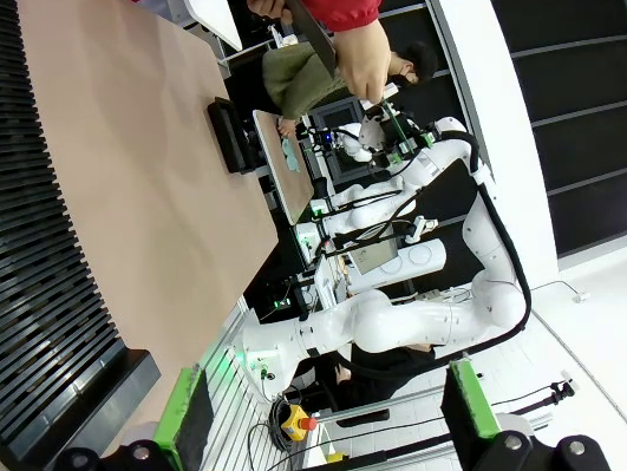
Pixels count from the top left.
A string stretched from pixel (254, 470) to pixel (522, 351) would measure three hundred fifty-eight centimetres.
The range from the camera to pixel (544, 346) is three hundred fifty-nine centimetres.
Pixel (522, 237) appears at a camera distance of four hundred sixty-nine centimetres.
Taking depth into account, pixel (544, 346) and pixel (89, 306) are four hundred sixteen centimetres apart.
